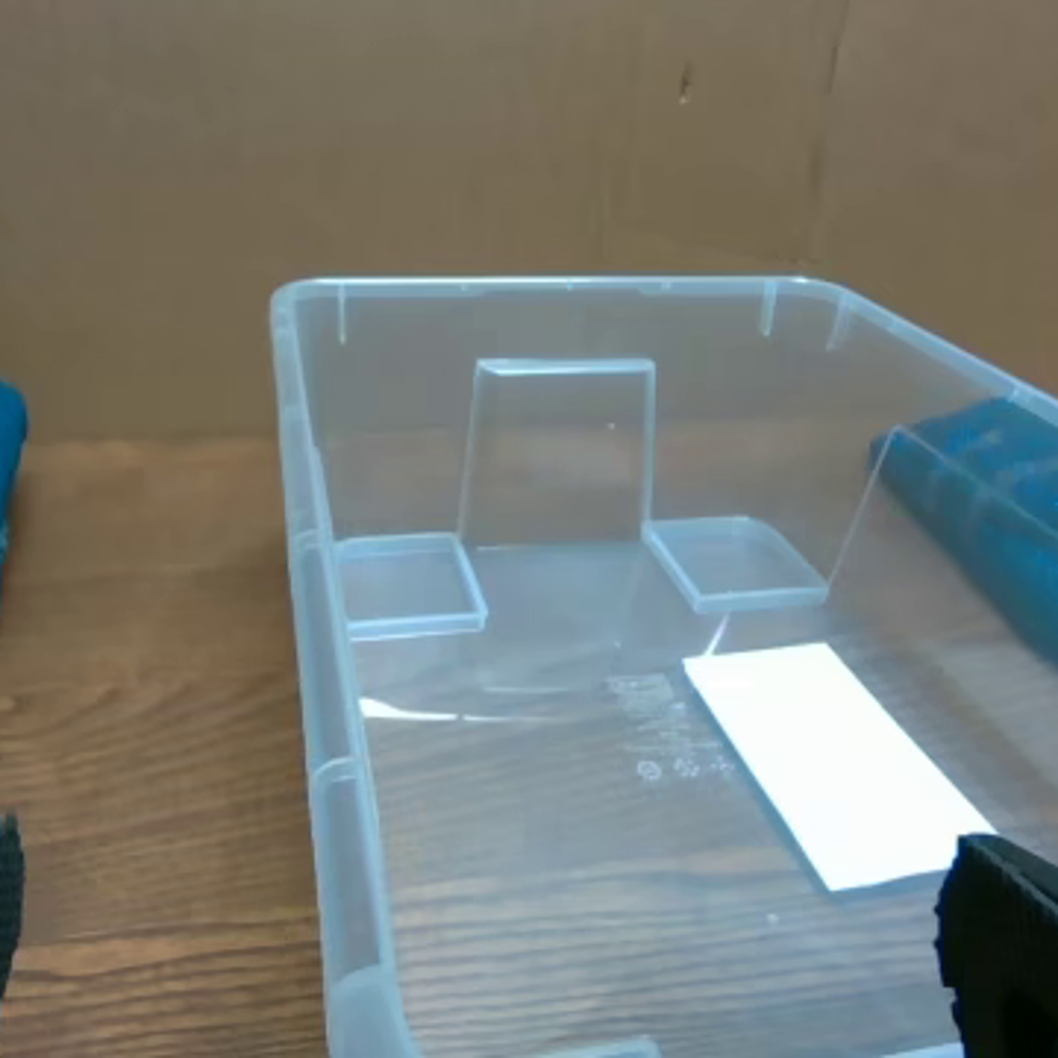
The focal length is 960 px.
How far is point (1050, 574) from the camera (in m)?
0.353
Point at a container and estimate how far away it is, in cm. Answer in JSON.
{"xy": [633, 474], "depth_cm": 48.6}
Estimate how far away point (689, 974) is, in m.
0.281
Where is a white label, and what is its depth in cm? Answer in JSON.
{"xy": [874, 812], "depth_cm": 34.0}
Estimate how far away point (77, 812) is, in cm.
32.5
